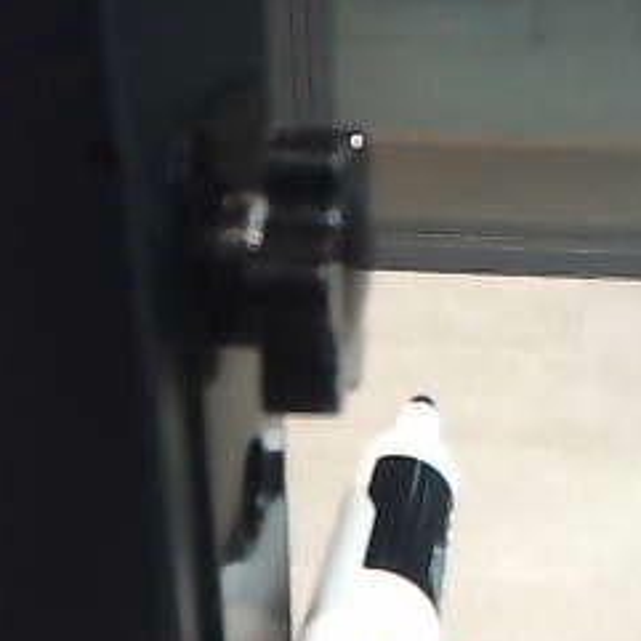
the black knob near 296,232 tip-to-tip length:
22 mm
